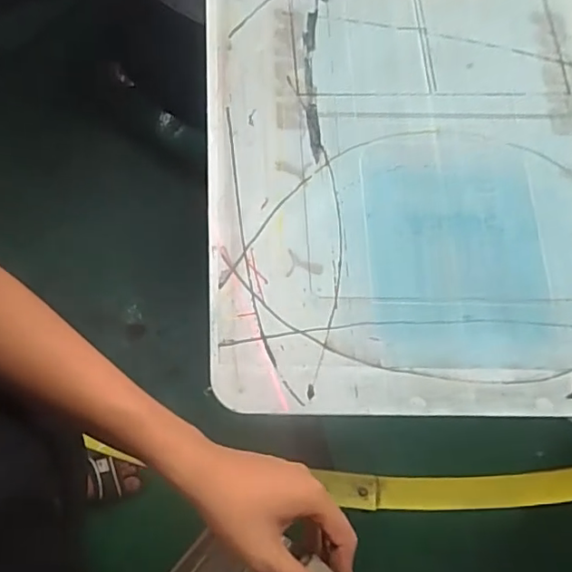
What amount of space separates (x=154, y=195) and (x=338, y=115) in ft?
3.814

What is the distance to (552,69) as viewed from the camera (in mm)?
866

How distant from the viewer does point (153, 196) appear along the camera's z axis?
5.969 feet

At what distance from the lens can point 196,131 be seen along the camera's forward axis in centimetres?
175.7

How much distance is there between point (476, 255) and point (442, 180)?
0.347ft

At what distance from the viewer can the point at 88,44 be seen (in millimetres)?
1601

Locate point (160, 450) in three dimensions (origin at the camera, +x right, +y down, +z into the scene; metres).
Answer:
(-0.093, 0.117, 0.382)

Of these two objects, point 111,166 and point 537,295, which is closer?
point 537,295

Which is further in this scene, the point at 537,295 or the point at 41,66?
the point at 41,66

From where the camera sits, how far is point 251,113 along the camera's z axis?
742 millimetres

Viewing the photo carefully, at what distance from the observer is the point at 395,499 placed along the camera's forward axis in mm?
752

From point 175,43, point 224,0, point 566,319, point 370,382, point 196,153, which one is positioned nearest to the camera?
point 370,382

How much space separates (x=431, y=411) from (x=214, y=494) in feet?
1.129

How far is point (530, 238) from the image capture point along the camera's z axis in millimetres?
761

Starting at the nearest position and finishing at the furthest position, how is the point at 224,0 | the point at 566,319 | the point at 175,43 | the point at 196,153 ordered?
1. the point at 566,319
2. the point at 224,0
3. the point at 175,43
4. the point at 196,153

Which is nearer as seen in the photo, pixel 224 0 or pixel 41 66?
pixel 224 0

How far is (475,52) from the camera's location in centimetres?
85.6

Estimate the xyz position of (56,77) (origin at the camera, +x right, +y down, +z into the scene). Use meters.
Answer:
(-0.729, -0.654, 1.645)

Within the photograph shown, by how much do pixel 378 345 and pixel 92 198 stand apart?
1443 mm

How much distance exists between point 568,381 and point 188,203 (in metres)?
1.347

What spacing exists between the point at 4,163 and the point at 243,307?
57.80 inches

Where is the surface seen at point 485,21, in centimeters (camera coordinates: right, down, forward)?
(26.7, -37.6, 87.9)

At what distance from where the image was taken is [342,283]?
27.23 inches
